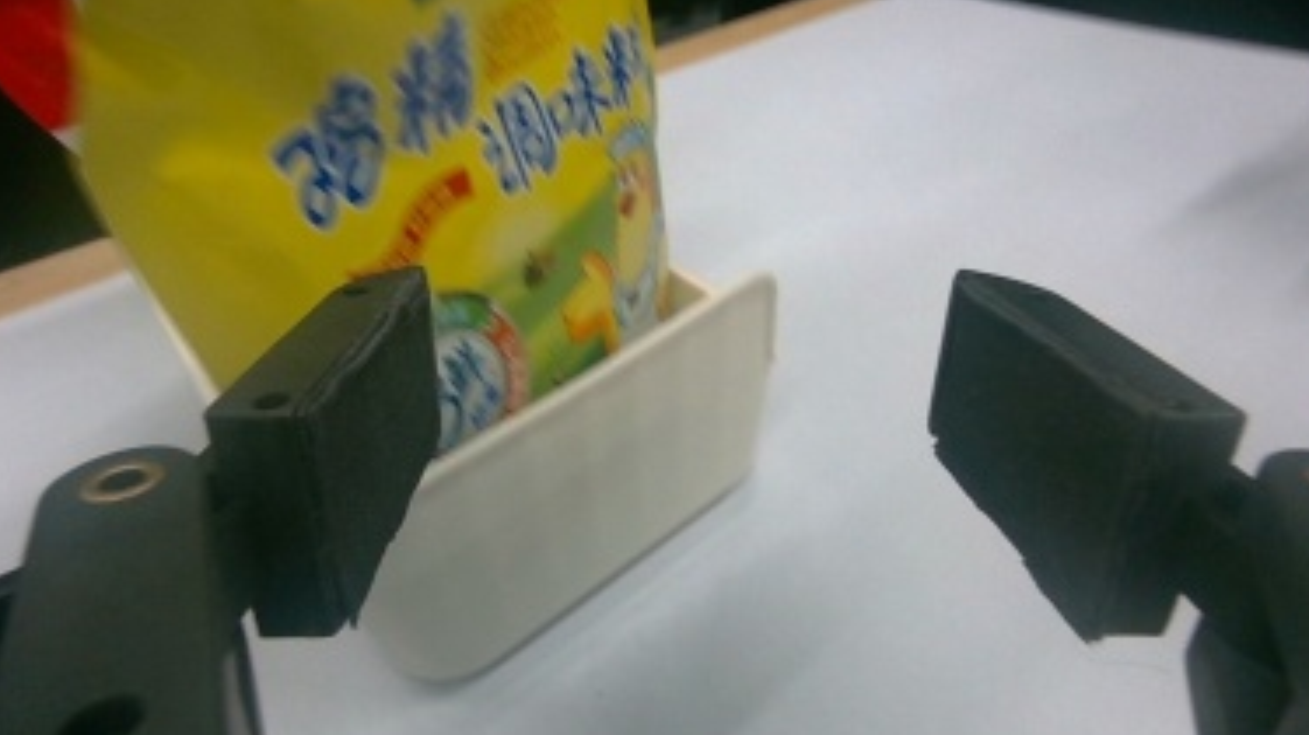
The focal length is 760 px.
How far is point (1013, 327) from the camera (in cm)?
9.0
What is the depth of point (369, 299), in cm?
9.7
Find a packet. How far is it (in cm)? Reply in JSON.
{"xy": [369, 103], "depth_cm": 13.2}
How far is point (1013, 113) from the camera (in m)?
0.46
